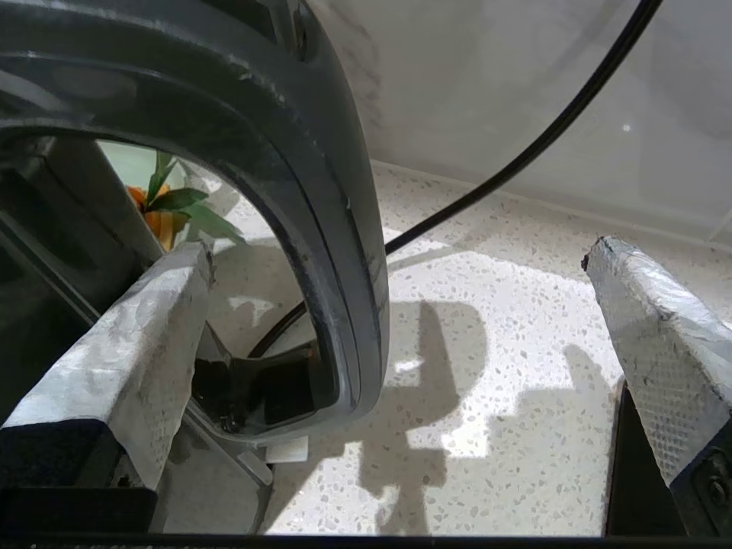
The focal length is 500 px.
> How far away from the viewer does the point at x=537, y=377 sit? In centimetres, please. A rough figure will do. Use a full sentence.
From the lens, the point at x=537, y=377 is about 29 centimetres away.
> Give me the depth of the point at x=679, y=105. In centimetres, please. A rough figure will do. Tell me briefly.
The depth of the point at x=679, y=105 is 21 centimetres.
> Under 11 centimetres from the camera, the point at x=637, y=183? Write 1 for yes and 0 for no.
0
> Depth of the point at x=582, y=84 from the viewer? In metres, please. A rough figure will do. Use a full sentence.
The camera is separated from the point at x=582, y=84 by 0.22 metres.
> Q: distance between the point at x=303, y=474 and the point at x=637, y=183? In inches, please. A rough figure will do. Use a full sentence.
From the point at x=303, y=474 to the point at x=637, y=183 it is 9 inches.
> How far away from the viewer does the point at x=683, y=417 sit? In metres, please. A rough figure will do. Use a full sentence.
Along the camera's viewing axis, the point at x=683, y=417 is 0.09 metres out.
